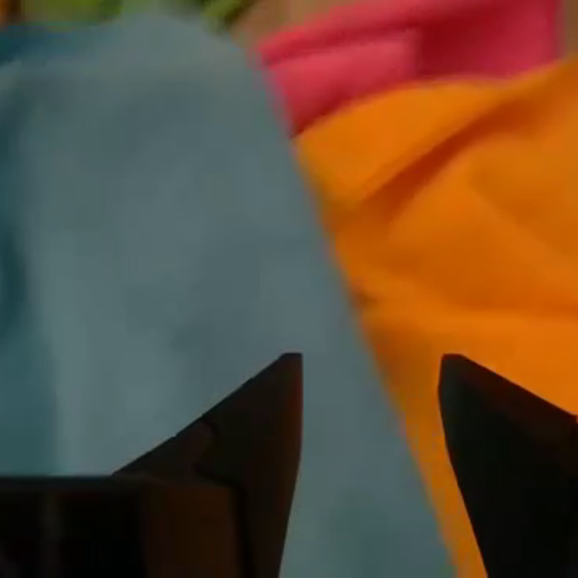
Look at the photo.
in the photo, which way should the gripper shift sideways to get out of the way of the soft blue microfiber towel at pixel (x=74, y=265)? Answer in JSON.
=> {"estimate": "right"}
In the wrist camera's frame, what's the left/right, up/down and forward/back translation from the orange towel at pixel (x=533, y=207) to the soft blue microfiber towel at pixel (x=74, y=265)? Give it in centimetres. Positive means right and down and forward. Answer in JSON.
=> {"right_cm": -16, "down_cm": 2, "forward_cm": -2}
